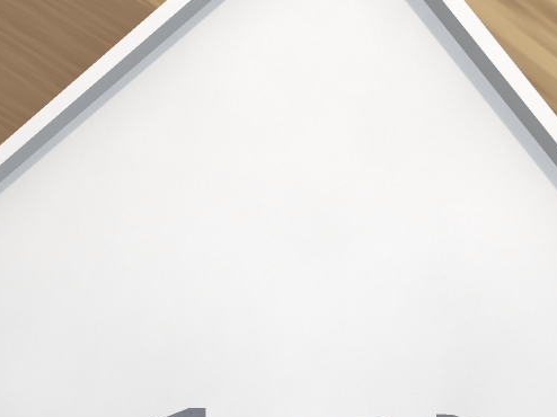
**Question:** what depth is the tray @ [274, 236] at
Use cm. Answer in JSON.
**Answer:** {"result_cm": 13.5}

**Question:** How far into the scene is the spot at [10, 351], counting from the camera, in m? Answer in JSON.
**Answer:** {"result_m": 0.139}

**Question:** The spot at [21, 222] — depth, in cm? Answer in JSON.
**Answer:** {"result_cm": 13.8}

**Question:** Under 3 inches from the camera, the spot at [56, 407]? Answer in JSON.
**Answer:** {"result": false}

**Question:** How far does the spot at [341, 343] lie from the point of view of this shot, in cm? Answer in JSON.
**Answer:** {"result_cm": 13.5}

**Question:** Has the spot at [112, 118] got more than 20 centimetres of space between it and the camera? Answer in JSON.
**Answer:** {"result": false}

